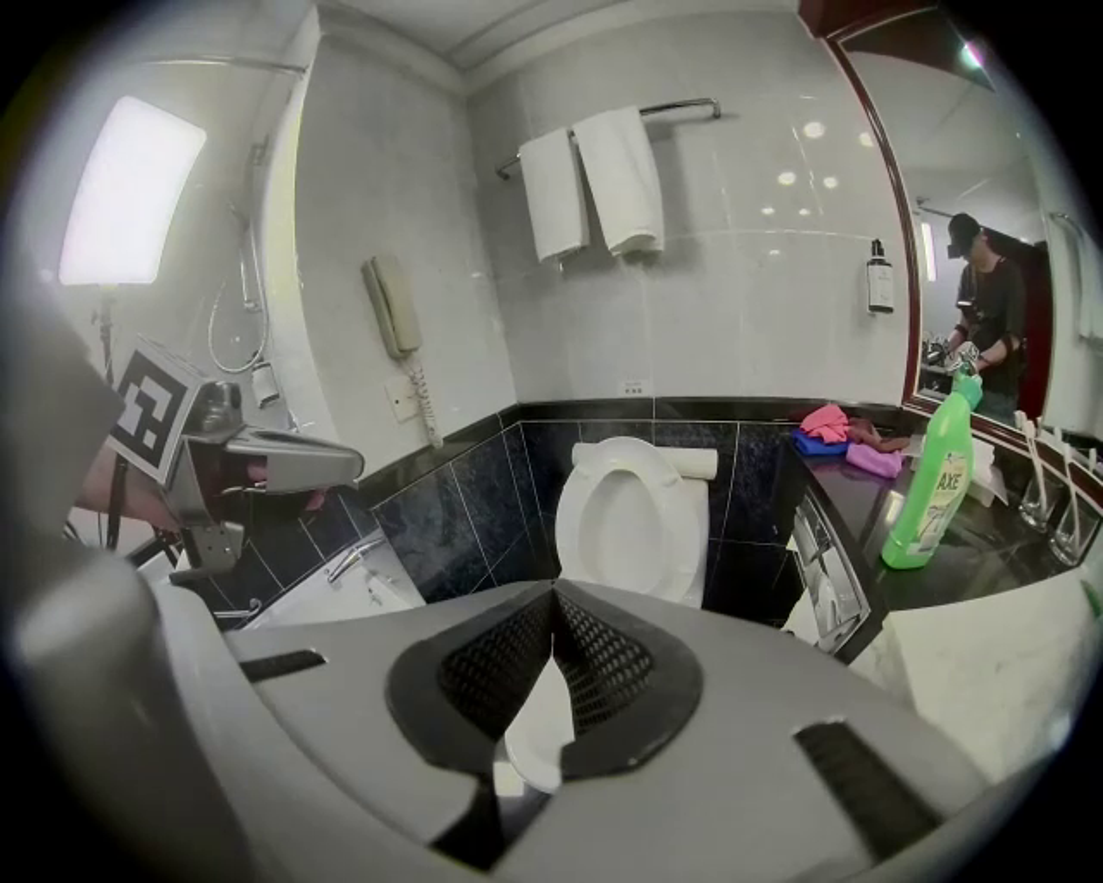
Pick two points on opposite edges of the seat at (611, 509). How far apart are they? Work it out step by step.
Real size ~ 33.0 cm
Opposite edges: (561, 498), (700, 530)
Apparent size = sqrt((700 - 561)**2 + (530 - 498)**2) = 143 px
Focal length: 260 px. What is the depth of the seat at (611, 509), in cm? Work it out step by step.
Distance = focal length * real size / apparent size = 260 * 33.0 / 143 = 60.0 cm
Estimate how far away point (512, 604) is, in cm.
8.2
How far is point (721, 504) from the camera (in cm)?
70.5
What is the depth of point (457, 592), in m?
0.686
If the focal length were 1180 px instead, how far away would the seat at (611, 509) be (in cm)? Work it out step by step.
Distance = focal length * real size / apparent size = 1180 * 33.0 / 143 = 272.3 cm
